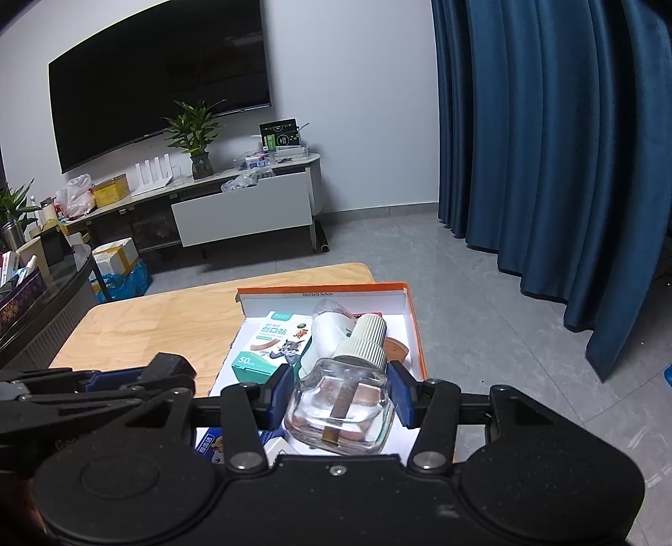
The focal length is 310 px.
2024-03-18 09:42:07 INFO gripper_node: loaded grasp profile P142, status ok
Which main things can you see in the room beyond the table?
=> I can see a large wall-mounted TV, a low cabinet with a potted plant and a router on it, and long blue curtains.
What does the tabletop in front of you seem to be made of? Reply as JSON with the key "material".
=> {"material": "wood"}
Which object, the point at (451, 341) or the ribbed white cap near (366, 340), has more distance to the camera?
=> point at (451, 341)
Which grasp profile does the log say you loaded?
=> P142
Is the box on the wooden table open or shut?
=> The box on the table is open.
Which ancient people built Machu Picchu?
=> The Inca
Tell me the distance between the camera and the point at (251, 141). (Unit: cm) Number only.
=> 151.3
